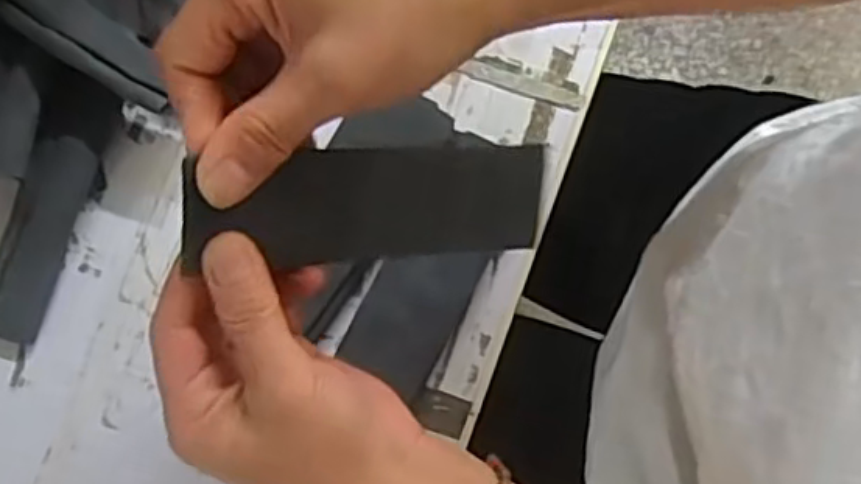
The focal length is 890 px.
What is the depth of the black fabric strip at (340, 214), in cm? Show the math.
Endpoints: (181, 214), (540, 203)
Actual span ≈ 13.7 cm
Span in pixels = √((540 - 181)² + (214 - 203)²) = 359 px
Depth = focal length × actual span / span in pixels = 890 × 13.7 / 359 = 34.0 cm
